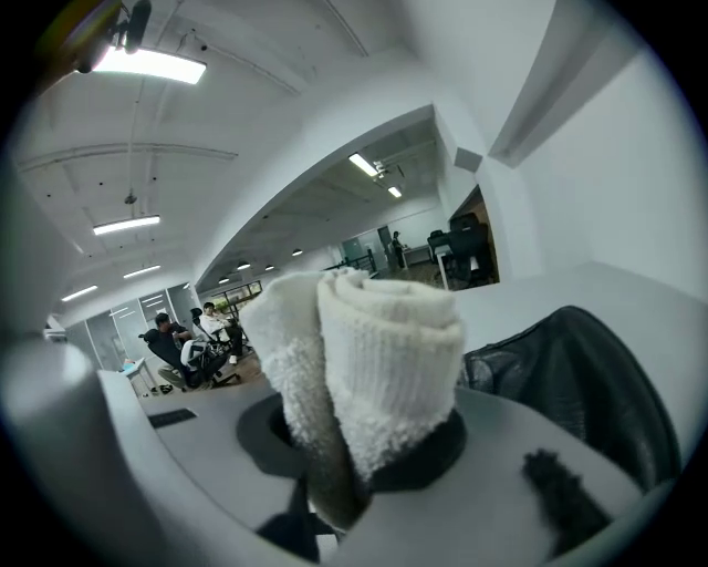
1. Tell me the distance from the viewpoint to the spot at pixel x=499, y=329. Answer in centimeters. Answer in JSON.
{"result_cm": 30.8}
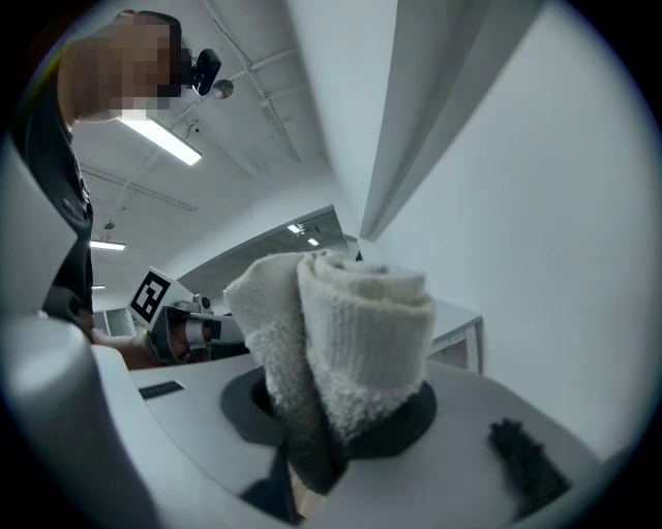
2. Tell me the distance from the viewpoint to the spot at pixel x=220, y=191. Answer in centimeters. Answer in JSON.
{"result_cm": 259.8}
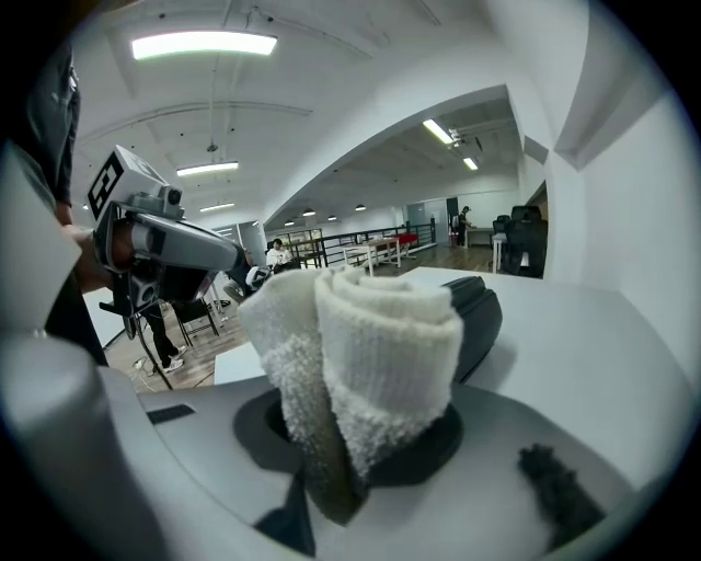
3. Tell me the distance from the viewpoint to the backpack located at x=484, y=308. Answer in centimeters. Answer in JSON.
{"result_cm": 19.2}
